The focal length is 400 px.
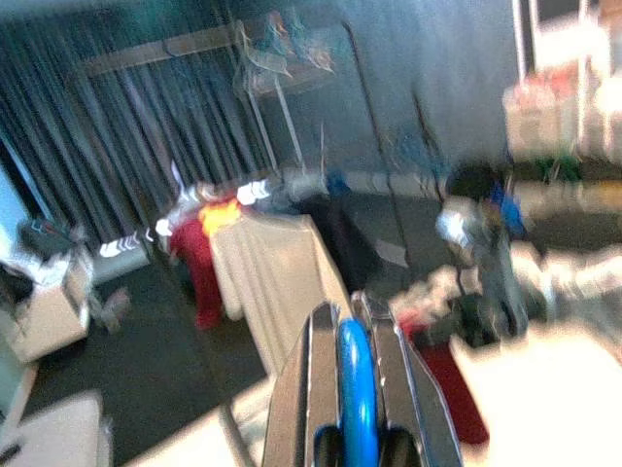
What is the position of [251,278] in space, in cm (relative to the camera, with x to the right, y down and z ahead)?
(-20.2, 15.0, 128.3)

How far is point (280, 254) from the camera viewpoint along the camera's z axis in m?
1.209

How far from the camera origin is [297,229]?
1091 millimetres

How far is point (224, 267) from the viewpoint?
4.204 feet

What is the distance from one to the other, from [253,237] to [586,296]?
921 millimetres

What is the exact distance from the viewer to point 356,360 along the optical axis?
0.265 feet

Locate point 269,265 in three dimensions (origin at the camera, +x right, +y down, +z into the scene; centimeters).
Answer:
(-13.9, 10.4, 126.0)

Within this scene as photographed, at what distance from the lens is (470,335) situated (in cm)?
42.7

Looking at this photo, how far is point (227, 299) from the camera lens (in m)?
1.315

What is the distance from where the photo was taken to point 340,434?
70 mm

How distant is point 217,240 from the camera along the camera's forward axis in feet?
4.144

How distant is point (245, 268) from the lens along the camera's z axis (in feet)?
4.176

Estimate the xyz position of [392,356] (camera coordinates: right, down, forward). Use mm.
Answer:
(17, 26, 83)
